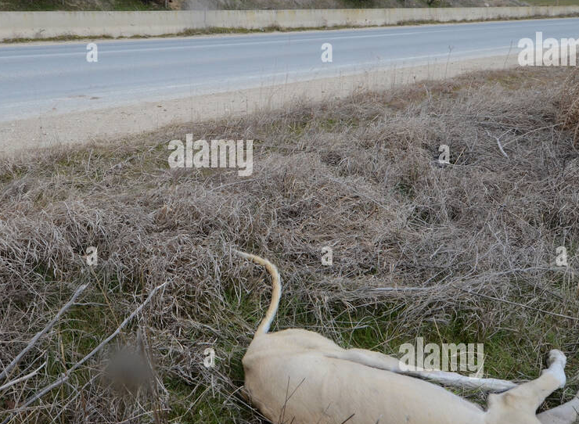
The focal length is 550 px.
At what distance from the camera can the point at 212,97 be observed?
28.5ft

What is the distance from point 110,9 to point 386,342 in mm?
30892

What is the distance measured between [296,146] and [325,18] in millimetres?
22261

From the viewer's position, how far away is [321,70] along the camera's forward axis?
11.8 m

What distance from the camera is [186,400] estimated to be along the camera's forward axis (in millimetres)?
2734

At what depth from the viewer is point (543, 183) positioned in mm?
5340

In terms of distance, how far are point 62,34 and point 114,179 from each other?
52.7 feet

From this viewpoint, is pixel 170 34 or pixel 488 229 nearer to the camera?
pixel 488 229

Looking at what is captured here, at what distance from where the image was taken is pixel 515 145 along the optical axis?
6394 millimetres

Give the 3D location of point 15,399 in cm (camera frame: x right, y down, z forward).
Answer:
(-129, 88, 247)

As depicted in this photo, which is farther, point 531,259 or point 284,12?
point 284,12

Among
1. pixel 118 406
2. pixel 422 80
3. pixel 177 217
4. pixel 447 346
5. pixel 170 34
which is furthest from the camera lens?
pixel 170 34

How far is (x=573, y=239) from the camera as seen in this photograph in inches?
177

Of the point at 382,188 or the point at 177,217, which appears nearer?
the point at 177,217

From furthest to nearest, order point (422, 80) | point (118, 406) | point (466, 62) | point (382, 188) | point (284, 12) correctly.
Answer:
1. point (284, 12)
2. point (466, 62)
3. point (422, 80)
4. point (382, 188)
5. point (118, 406)

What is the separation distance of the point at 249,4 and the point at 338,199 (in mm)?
33128

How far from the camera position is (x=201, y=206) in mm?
4023

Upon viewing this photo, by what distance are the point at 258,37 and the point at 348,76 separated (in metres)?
9.33

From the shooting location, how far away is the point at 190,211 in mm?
3959

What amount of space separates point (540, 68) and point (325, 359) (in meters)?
11.9

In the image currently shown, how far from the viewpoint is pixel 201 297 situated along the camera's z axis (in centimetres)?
332

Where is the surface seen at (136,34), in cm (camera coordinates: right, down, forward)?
(-573, -666, 1988)

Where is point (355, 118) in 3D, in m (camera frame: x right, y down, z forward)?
(0.83, -1.21, 7.26)
